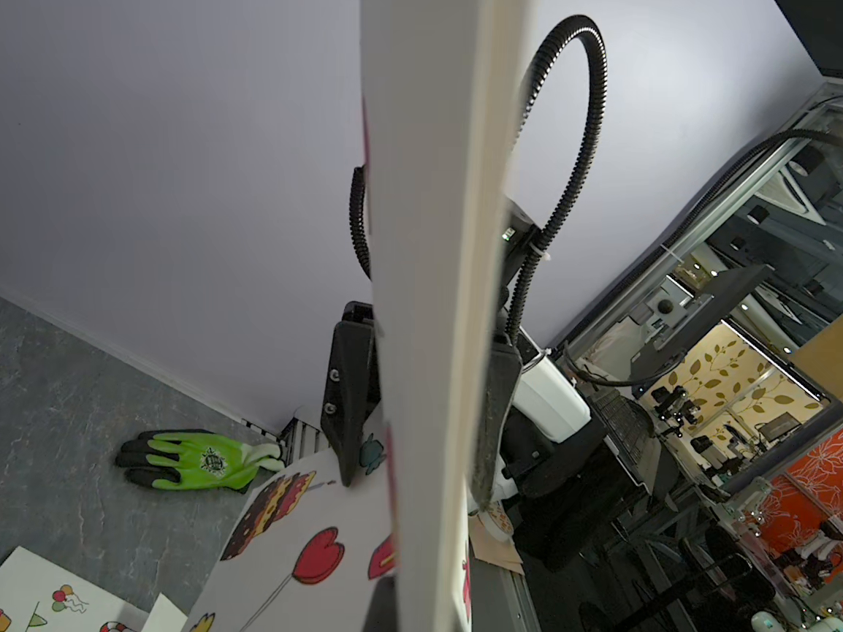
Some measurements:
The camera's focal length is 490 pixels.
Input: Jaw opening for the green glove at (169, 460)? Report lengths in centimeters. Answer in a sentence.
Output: In reality, the green glove at (169, 460) is 7.7 centimeters wide.
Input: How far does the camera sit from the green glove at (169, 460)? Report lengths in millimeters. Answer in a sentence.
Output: The distance from the camera to the green glove at (169, 460) is 647 millimeters.
